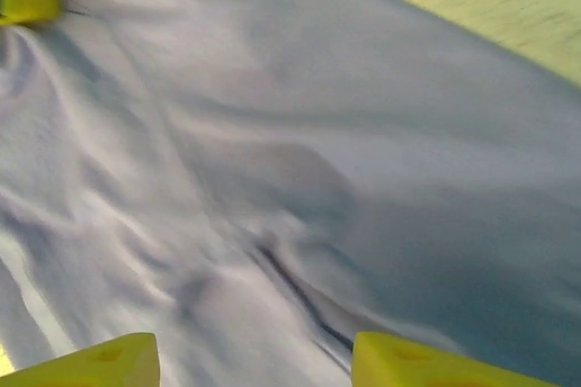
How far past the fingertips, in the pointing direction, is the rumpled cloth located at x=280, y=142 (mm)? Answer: 118
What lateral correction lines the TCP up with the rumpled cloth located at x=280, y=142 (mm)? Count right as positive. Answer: +13
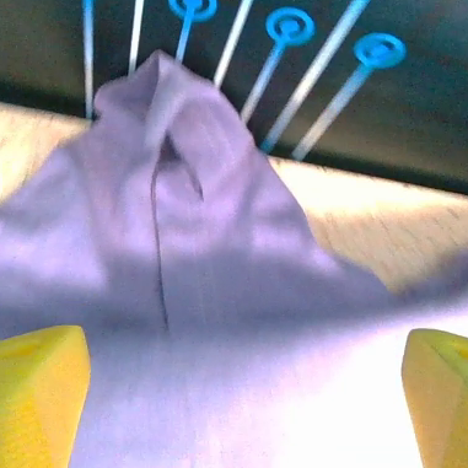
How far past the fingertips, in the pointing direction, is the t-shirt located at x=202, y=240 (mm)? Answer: 119
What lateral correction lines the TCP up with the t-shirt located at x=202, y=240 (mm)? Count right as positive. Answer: -20
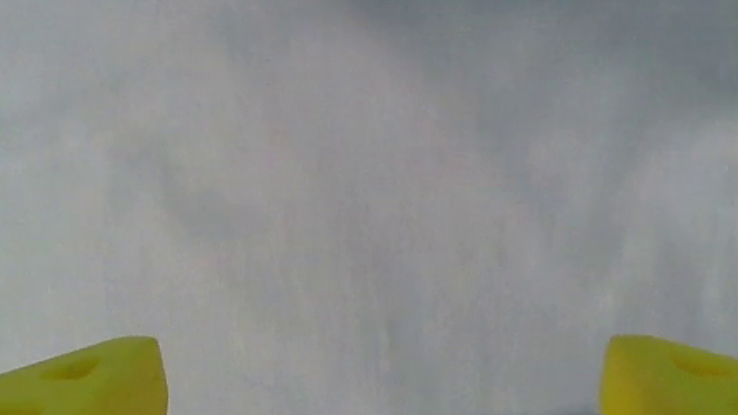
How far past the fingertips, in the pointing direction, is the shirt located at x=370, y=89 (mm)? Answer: 105
